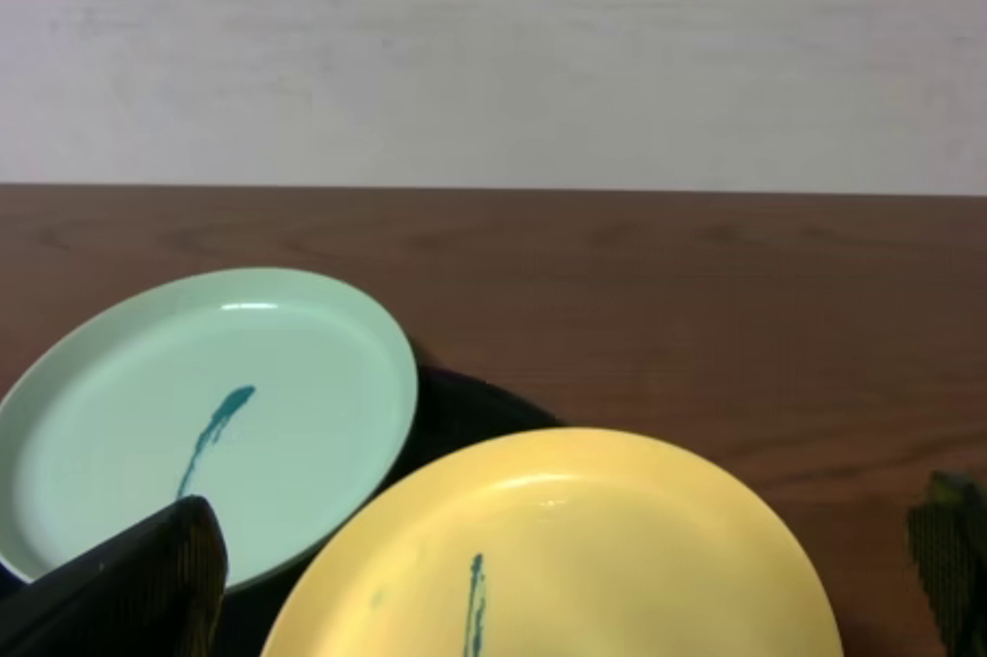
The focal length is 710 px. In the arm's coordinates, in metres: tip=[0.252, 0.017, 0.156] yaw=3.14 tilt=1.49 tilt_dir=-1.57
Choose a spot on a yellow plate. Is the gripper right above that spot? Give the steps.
Yellow plate: at (571, 556)
Where the gripper would land: below the image
Gap right in the image ≈ 0.007 m
Gap up in the image ≈ 0.116 m
Image right, in the arm's axes = (cos(yaw), sin(yaw)) = (cos(3.14), sin(3.14)) = (-1.000, 0.002)
Image up, in the arm's axes = (-sin(yaw), cos(yaw)) = (-0.002, -1.000)
Move = gap right × image right + gap up × image up = 0.007 × (-1.000, 0.002) + 0.116 × (-0.002, -1.000) = (-0.007, -0.116) m
Target = tip + move = (0.252, 0.017) + (-0.007, -0.116) = (0.245, -0.099) m
Distance to move = √((-0.007)² + (-0.116)²) = 0.116 m
Lined up (within 0.02 m)? 0.116 ≥ 0.02, so no
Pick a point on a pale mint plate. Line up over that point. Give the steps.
Pale mint plate: at (224, 393)
Where the gripper would land: below the image
Gap right in the image ≈ -0.158 m
Gap up in the image ≈ 0.202 m
Image right, in the arm's axes = (cos(yaw), sin(yaw)) = (cos(3.14), sin(3.14)) = (-1.000, 0.002)
Image up, in the arm's axes = (-sin(yaw), cos(yaw)) = (-0.002, -1.000)
Move = gap right × image right + gap up × image up = -0.158 × (-1.000, 0.002) + 0.202 × (-0.002, -1.000) = (0.158, -0.202) m
Target = tip + move = (0.252, 0.017) + (0.158, -0.202) = (0.410, -0.185) m
Distance to move = √(0.158² + (-0.202)²) = 0.256 m
Already lined up (within 0.02 m)? 0.256 ≥ 0.02, so no
